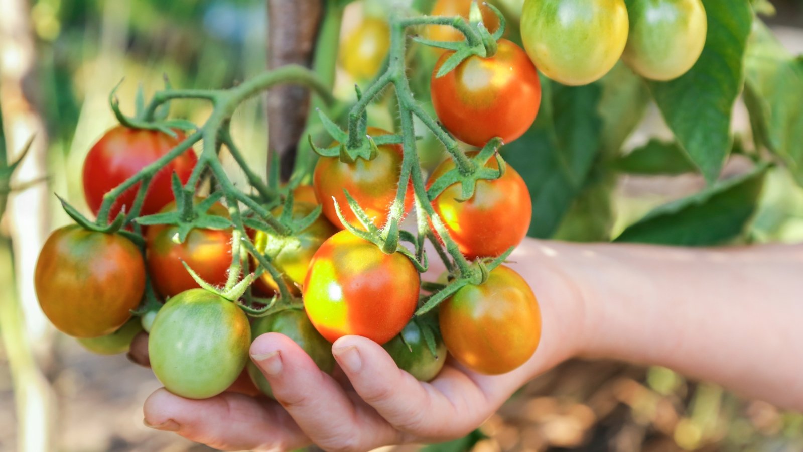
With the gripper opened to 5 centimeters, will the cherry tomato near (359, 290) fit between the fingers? Yes.
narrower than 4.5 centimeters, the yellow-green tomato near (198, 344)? Yes.
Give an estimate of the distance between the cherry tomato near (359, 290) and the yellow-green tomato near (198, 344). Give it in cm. ~5.0 centimeters.
